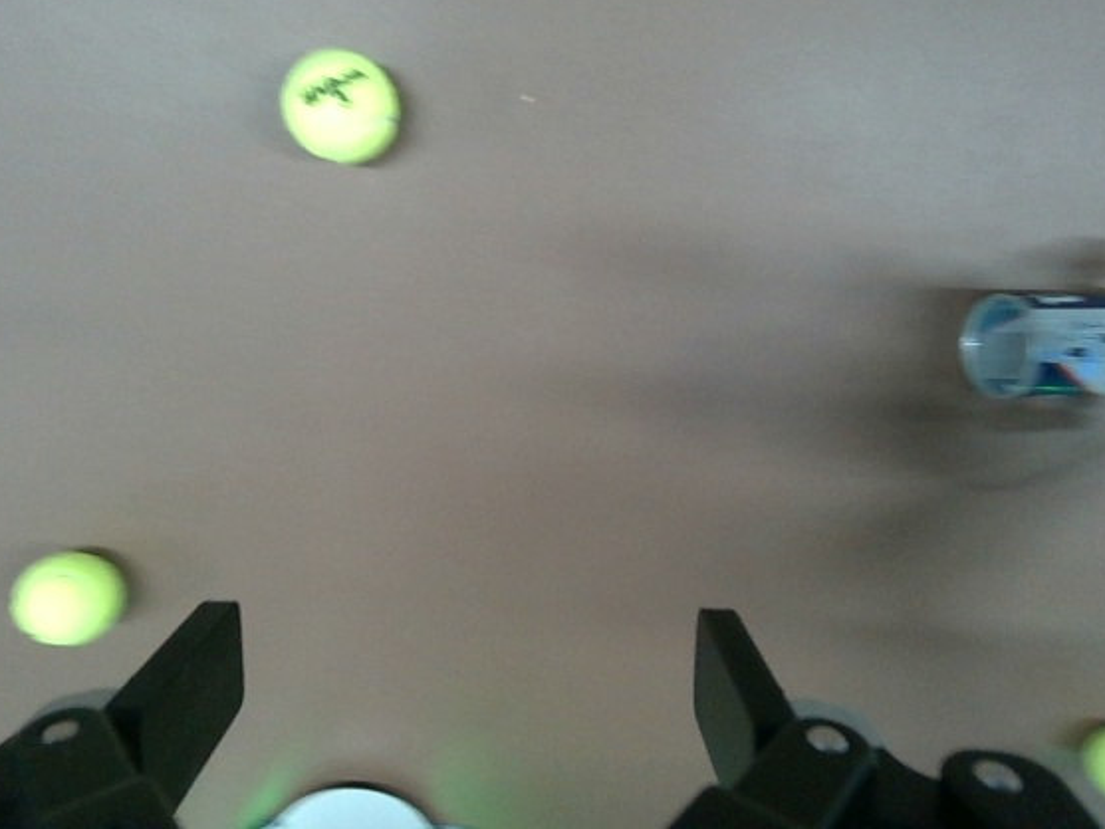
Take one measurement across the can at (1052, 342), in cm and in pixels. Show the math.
Actual span ≈ 7.3 cm
Endpoints: (1052, 292), (1052, 395)
Span in the image = 395 - 292 = 103 px
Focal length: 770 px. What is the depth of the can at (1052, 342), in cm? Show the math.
Depth = focal length × actual span / span in the image = 770 × 7.3 / 103 = 54.6 cm
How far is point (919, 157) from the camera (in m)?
0.551
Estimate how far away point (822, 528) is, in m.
0.632
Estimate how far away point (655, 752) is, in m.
0.688
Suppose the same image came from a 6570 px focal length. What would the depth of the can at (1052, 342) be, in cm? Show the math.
Depth = focal length × actual span / span in the image = 6570 × 7.3 / 103 = 465.6 cm
